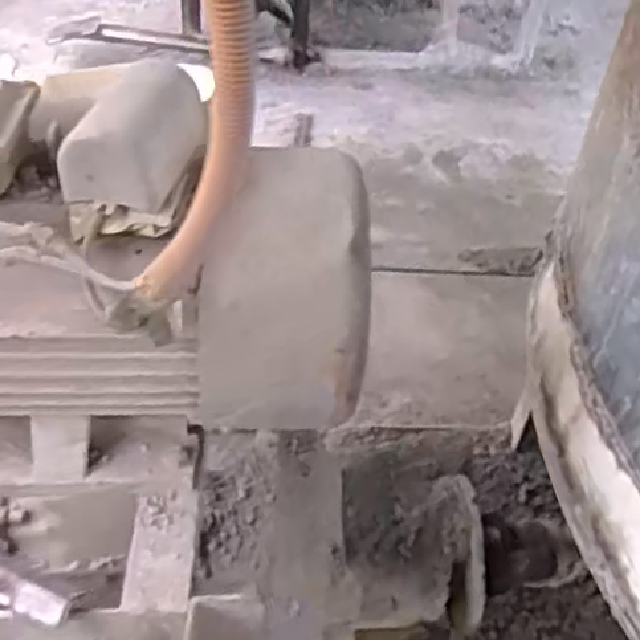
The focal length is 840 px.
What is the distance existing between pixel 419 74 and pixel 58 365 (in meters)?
2.11

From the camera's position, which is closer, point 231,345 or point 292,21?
point 231,345

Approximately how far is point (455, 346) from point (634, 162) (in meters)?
1.14

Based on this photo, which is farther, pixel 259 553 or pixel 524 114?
pixel 524 114

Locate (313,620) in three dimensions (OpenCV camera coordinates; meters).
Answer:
(-0.005, 0.303, 0.912)

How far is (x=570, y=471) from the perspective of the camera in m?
0.93

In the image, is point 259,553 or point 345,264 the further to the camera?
point 259,553

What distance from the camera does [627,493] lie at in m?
0.82

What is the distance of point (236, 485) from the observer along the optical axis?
1116mm

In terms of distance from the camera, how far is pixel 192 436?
0.79 meters

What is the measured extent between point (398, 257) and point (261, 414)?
1.889ft

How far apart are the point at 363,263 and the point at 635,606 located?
459 mm

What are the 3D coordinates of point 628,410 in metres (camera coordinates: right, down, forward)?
(0.295, 0.084, 0.804)

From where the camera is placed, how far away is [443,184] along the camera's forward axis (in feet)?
7.28

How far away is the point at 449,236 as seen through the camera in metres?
2.11

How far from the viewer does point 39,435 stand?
750 millimetres

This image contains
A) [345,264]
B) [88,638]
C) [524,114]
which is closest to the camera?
[345,264]

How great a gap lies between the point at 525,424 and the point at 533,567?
0.45 metres

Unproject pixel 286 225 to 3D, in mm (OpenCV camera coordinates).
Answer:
(-25, -75, 658)

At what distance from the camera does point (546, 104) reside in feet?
7.87

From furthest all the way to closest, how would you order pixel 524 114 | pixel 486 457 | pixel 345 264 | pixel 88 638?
pixel 524 114 → pixel 486 457 → pixel 88 638 → pixel 345 264

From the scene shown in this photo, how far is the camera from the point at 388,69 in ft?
8.26

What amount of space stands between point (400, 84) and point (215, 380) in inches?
79.53
